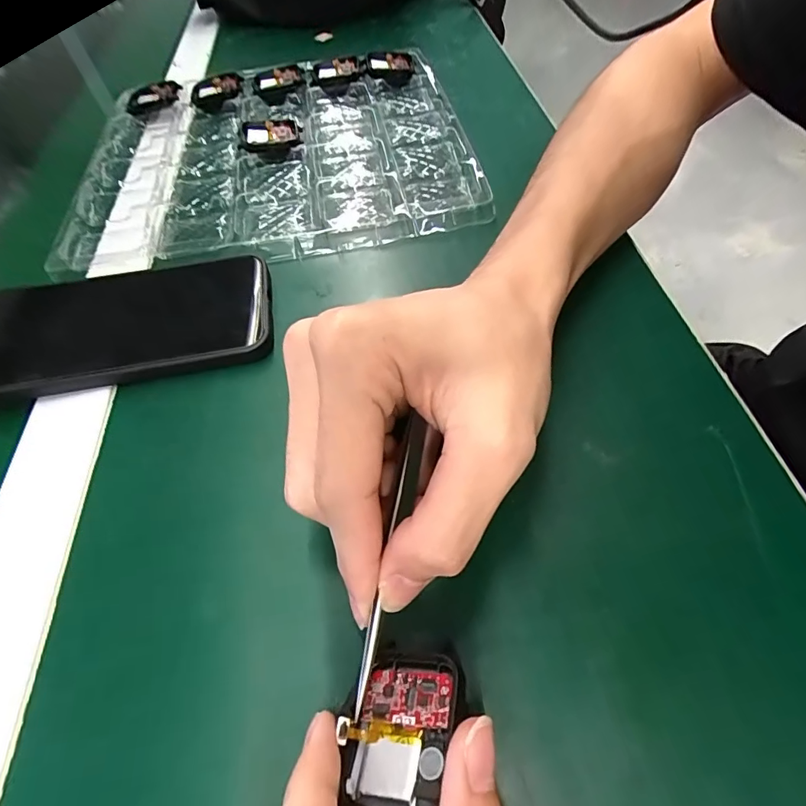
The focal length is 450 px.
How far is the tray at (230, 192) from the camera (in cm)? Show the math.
Edges: (43, 266), (494, 197)
Physical size ≈ 34.8 cm
Size in pixels = sqrt((494 - 43)^2 + (266 - 197)^2) = 456 px
Distance = focal length * physical size / size in pixels = 450 * 34.8 / 456 = 34.3 cm
